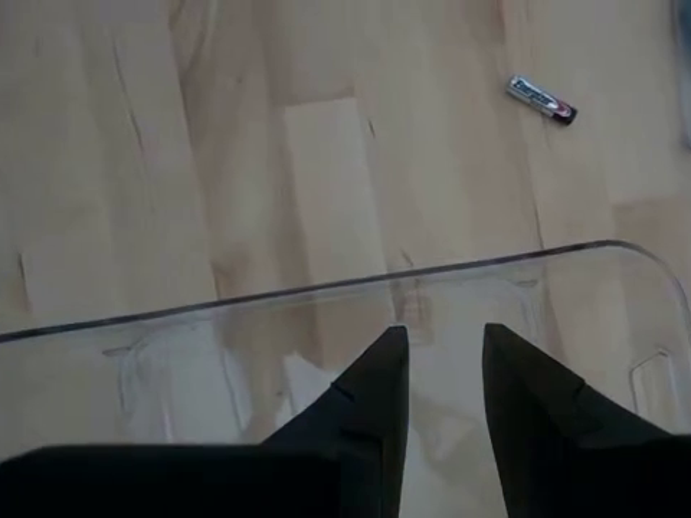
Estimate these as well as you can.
Q1. I need to know: is the tub at (300, 311) over 11 centimeters from the camera? Yes or no?
A1. Yes.

Q2. Can you tell how far the surface at (665, 179) is from the camera, in cm?
A2. ~26.4 centimeters.

Q3. What is the distance between the camera and the surface at (468, 226), in cm?
A3. ~26.1 centimeters.

Q4. need distance the tub at (300, 311) to the surface at (665, 179)
Answer in cm.
A4. ~23.1 centimeters.

